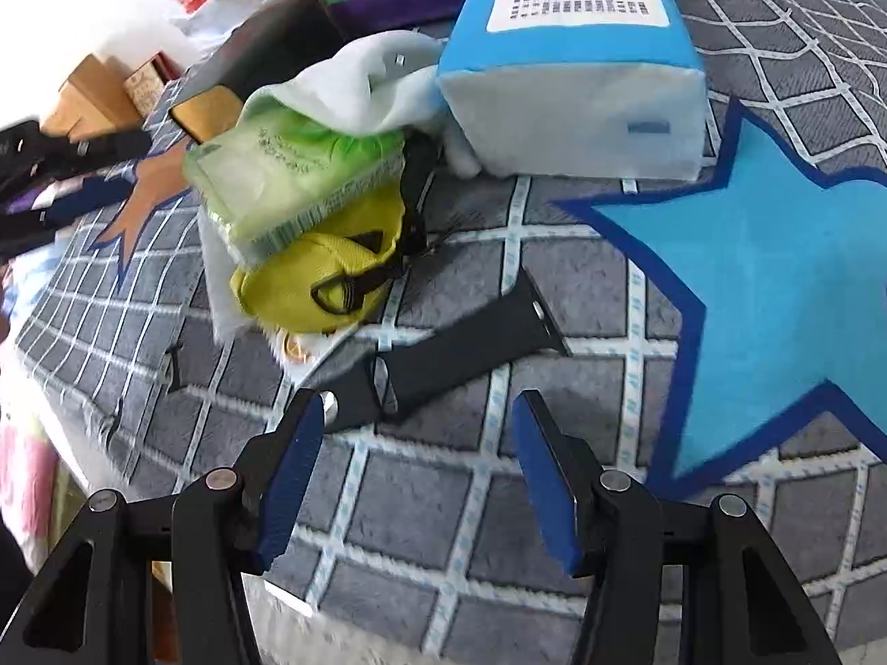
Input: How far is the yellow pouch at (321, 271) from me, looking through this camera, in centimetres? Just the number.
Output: 13.8
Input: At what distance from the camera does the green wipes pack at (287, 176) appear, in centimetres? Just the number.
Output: 13.3
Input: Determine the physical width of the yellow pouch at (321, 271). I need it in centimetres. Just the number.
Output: 3.9
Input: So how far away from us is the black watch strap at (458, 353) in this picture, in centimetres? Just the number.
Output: 13.8
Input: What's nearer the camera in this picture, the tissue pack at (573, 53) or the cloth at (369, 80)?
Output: tissue pack
